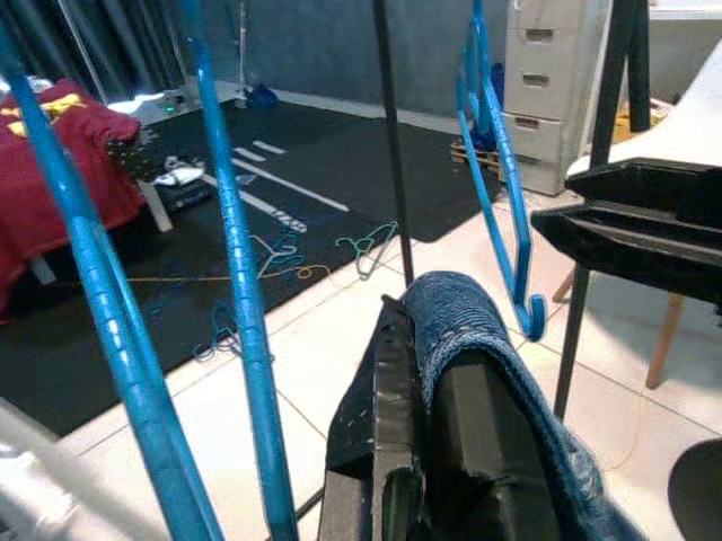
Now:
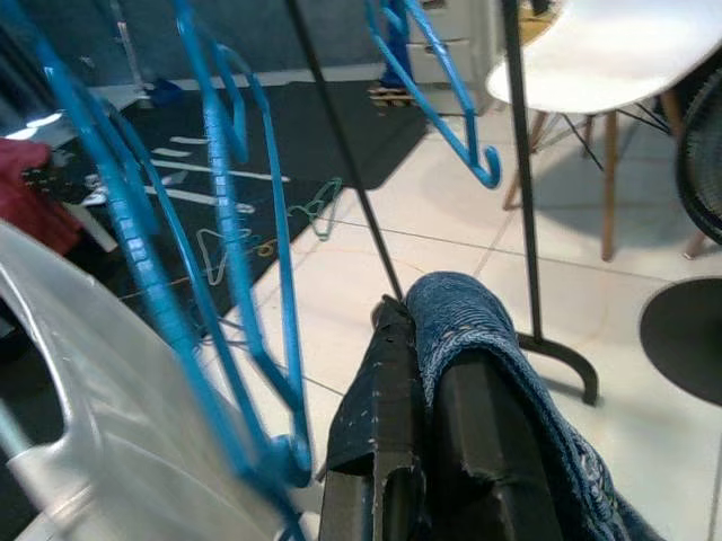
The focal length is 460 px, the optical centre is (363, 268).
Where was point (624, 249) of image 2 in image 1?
[673, 381]
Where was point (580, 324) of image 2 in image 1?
[603, 448]
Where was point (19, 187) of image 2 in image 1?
[102, 154]
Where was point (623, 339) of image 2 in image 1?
[648, 481]
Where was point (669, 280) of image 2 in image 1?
[715, 431]
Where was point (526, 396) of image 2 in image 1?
on the gripper
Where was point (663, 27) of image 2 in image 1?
out of view
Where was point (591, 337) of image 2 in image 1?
[611, 467]
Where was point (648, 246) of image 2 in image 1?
[701, 385]
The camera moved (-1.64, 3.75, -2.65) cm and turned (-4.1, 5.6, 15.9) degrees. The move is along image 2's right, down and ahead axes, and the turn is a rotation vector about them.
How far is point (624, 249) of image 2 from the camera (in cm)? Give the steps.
In image 1: (673, 381)
Lens distortion: small
With the camera's turn undone = (673, 381) rotated by (4.1, -5.6, -15.9) degrees = (623, 265)
Disparity in y = 265 - 249 = 16 px
Pixels from centre = 265 - 268 = -3 px
Depth = (focal length * move down - pixels from centre * move ahead) / disparity = (460 * 3.75 - (-3) * (-2.65)) / 16 = (1725 - 7.95) / 16 = 1717.05 / 16 = 107.3 cm
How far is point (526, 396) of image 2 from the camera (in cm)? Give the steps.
In image 1: it moves with the camera, so can't triangulate
Depth ≈ 6.5 cm
